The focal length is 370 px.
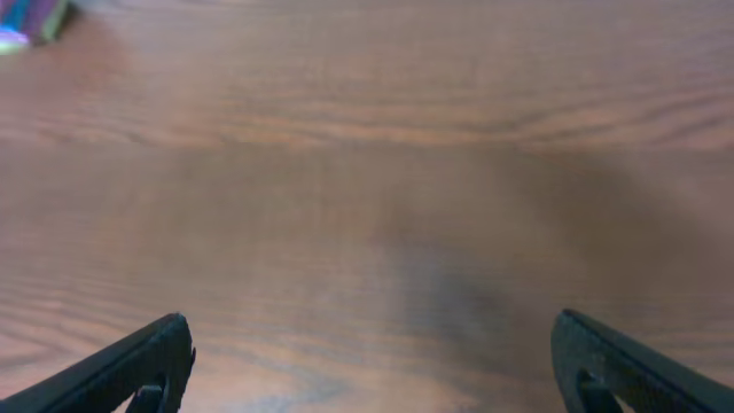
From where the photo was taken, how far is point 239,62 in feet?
1.26

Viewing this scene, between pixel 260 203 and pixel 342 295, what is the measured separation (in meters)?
0.10

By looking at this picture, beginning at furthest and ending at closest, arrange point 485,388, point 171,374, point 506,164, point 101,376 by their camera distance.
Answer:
point 506,164 → point 485,388 → point 171,374 → point 101,376

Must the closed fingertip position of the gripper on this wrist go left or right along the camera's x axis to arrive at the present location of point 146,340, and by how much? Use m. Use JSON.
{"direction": "left", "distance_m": 0.048}

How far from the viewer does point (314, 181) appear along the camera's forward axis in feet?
0.96

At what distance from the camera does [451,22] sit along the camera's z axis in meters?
0.37

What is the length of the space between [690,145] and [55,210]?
0.50 metres

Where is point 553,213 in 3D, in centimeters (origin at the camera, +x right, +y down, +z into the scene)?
(12.9, 0.6, 25.2)

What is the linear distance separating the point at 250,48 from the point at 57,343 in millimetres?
310

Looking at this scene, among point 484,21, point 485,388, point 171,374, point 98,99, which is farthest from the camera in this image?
point 98,99

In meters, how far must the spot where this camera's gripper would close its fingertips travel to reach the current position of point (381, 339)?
0.14

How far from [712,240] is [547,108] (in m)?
0.14

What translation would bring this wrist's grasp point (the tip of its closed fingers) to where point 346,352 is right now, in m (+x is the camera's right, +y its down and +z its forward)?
(-0.010, 0.055, 0.131)

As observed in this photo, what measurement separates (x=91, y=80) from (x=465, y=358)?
0.47 meters

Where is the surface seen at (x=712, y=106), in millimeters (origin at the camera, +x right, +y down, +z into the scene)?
(262, -74, 277)

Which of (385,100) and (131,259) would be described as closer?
(131,259)

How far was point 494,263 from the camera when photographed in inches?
9.48

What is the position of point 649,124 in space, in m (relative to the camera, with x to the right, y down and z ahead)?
(0.215, -0.061, 0.277)

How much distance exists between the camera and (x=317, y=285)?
0.820 feet

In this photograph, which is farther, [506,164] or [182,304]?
[506,164]

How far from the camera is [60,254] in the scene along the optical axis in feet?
0.96

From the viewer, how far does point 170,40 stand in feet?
1.39

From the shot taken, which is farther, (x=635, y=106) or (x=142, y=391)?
(x=635, y=106)

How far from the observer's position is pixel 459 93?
0.32 metres

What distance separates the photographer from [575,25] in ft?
1.12

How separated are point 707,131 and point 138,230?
0.44m

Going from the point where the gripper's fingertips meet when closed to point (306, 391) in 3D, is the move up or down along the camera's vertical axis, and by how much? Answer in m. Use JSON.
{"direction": "down", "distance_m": 0.075}
